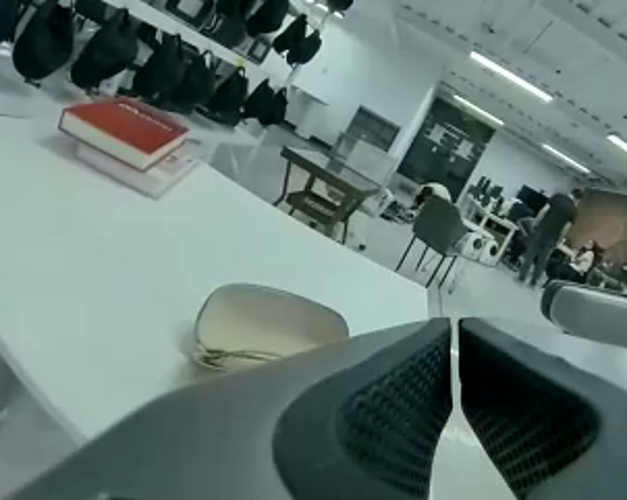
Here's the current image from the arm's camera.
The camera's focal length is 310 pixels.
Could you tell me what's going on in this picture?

A gripper is beside a white table with a red book and a beige, rounded object on it, in a busy workspace with dark bags, chairs and people in the background.

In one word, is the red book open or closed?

Closed

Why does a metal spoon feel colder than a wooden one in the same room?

Metal conducts heat away from your hand faster than wood does.

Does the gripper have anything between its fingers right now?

No, it isn't holding anything.

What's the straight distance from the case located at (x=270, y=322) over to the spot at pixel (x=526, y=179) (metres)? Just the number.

4.39

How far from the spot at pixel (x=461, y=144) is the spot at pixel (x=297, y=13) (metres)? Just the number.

3.21

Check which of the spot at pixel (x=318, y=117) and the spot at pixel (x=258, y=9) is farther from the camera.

spot at pixel (x=318, y=117)

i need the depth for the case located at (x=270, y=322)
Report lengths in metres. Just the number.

0.39

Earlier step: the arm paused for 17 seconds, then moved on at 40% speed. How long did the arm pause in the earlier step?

17 seconds

